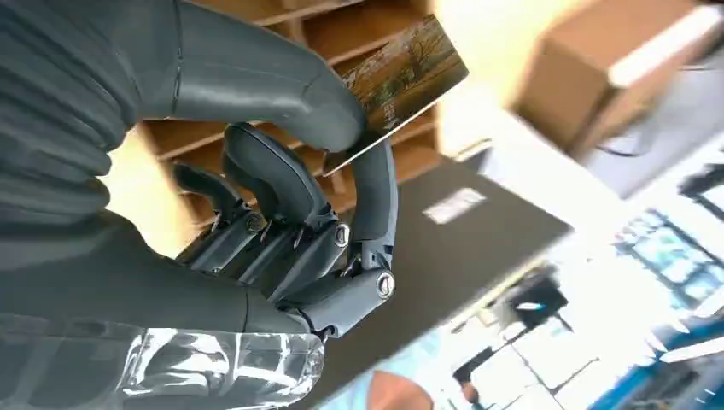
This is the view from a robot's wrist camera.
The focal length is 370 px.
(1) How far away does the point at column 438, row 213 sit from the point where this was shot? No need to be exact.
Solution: 415 mm
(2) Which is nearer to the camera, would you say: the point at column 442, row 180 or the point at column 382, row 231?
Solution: the point at column 382, row 231
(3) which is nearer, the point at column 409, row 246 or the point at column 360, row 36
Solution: the point at column 360, row 36
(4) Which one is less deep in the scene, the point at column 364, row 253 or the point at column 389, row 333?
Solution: the point at column 364, row 253
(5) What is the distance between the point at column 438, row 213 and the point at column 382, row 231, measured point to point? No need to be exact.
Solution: 286 mm
